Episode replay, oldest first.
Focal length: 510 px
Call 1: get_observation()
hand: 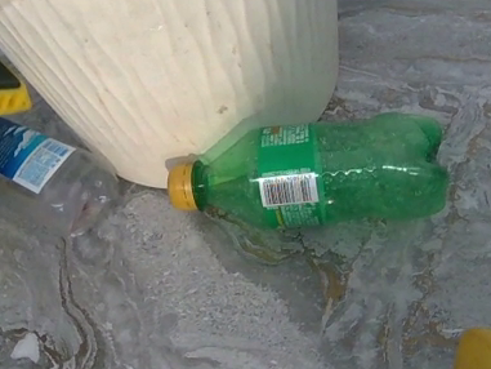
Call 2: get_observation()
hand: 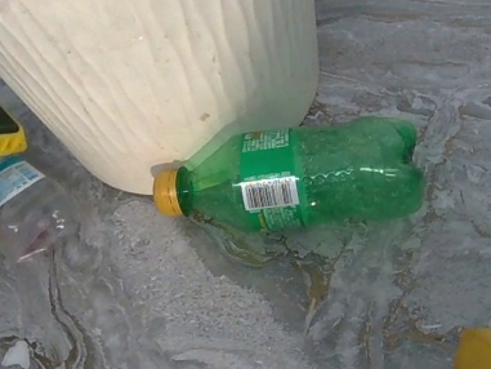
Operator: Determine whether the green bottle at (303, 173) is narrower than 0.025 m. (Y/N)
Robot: N
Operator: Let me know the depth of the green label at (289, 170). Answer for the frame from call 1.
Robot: 0.276 m
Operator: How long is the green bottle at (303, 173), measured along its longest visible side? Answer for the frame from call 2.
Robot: 0.155 m
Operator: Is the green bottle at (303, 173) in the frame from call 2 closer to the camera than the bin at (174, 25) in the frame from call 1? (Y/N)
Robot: N
